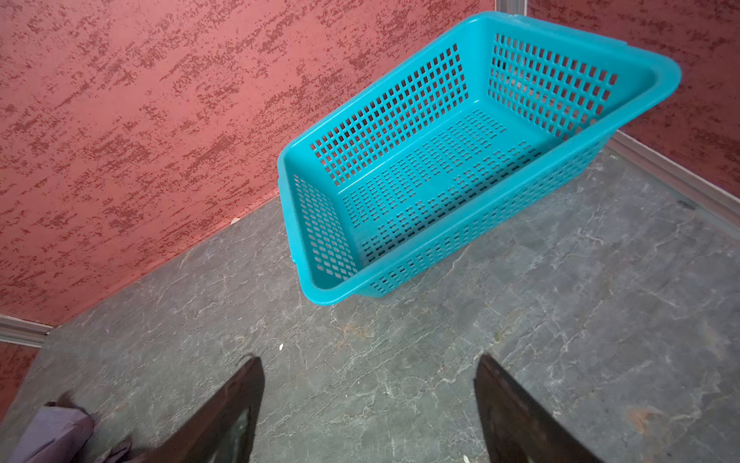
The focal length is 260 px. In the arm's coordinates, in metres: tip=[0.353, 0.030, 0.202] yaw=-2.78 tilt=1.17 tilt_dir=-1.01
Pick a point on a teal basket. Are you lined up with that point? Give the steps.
Teal basket: at (494, 114)
Where the gripper would land if it went straight down: (457, 416)
Error right in the picture: about 0.130 m
Error up in the picture: about 0.349 m
Picture right, in the arm's axes = (cos(yaw), sin(yaw)) = (cos(-2.78), sin(-2.78)) = (-0.935, -0.354)
Picture up, in the arm's axes = (-sin(yaw), cos(yaw)) = (0.354, -0.935)
Move = error right * picture right + error up * picture up = 0.130 * (-0.935, -0.354) + 0.349 * (0.354, -0.935) = (0.002, -0.372) m
Goal = tip + move = (0.353, 0.030) + (0.002, -0.372) = (0.355, -0.342) m
Distance to move = sqrt(0.002^2 + (-0.372)^2) = 0.372 m
Lined up (within 0.02 m)? 0.372 >= 0.02, so no
